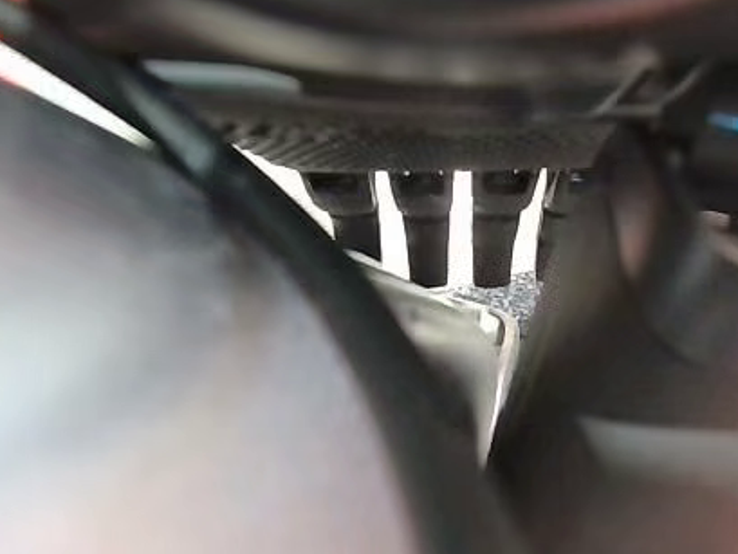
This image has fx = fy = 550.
the surface at (289, 331) range from camera: 0.073 m
the surface at (331, 433) z distance from camera: 0.071 m
deeper of the surface at (486, 260) and the surface at (529, 67): The surface at (486, 260)
